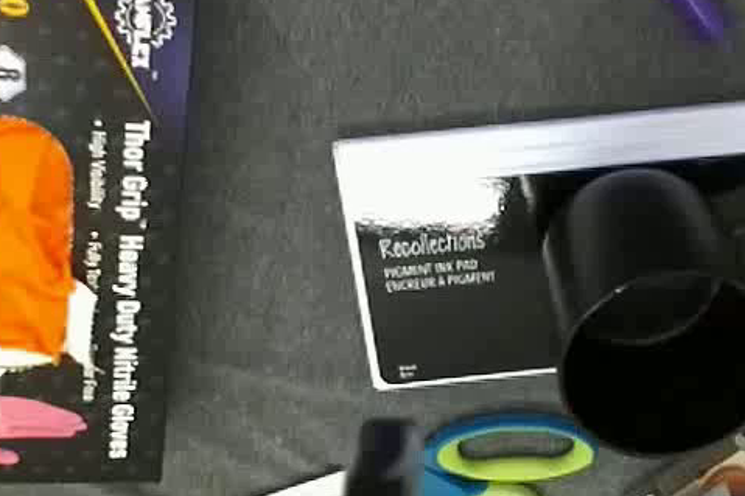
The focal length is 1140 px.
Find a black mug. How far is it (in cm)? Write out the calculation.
Location: (666, 313)
Endpoints: (671, 173), (709, 442)
Span in the image = sqrt((709 - 671)^2 + (442 - 173)^2) = 272 px
Actual span ≈ 10.9 cm
Distance from the camera = focal length * actual span / span in the image = 1140 * 10.9 / 272 = 45.7 cm
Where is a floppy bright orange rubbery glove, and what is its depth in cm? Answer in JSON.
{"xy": [2, 162], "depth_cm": 40.6}
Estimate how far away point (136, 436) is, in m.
0.489
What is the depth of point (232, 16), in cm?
45.6
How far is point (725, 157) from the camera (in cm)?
49.3
